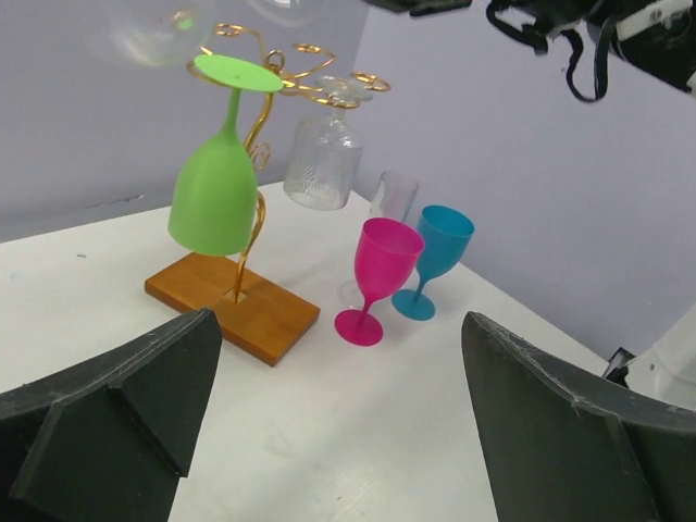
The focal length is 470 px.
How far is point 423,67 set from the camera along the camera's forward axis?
91.6 centimetres

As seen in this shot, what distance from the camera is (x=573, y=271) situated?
838 mm

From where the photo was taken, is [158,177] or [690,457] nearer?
[690,457]

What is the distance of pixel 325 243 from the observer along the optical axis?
854mm

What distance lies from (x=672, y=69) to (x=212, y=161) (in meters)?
0.353

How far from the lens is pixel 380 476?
51.1 cm

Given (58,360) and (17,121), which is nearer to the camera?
(58,360)

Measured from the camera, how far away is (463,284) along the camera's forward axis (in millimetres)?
870

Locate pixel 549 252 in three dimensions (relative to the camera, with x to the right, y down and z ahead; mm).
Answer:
(370, -15, 858)

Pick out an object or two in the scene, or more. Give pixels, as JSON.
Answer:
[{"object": "green glass", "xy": [212, 195]}, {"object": "wine glass rack", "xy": [256, 317]}]

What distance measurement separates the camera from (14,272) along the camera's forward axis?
606 millimetres

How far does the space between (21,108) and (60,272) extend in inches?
8.65

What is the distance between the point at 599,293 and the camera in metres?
0.818

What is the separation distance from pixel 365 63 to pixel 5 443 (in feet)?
3.404

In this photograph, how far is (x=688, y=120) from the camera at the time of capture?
67.5 cm

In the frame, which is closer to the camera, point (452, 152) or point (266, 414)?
point (266, 414)

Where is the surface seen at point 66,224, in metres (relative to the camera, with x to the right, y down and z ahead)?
(-0.440, -0.057, 0.739)
